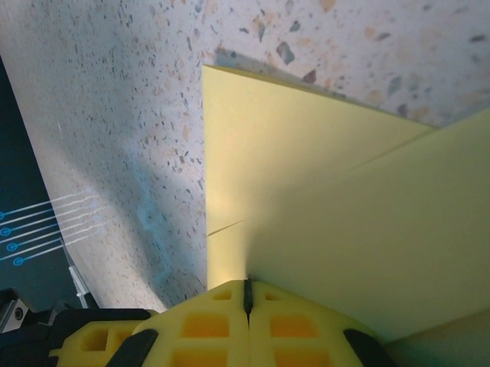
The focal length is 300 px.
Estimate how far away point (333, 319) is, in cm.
6.7
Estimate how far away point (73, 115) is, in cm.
21.5
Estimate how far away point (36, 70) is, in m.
0.280
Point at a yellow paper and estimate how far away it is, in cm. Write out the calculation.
Position in the image: (383, 244)
Edge pixels: (341, 176), (402, 336)
Span in the image = √((402 − 341)² + (336 − 176)²) = 171 px
Real span ≈ 3.5 cm
Distance from the camera = focal length × real span / span in the image = 300 × 3.5 / 171 = 6.1 cm
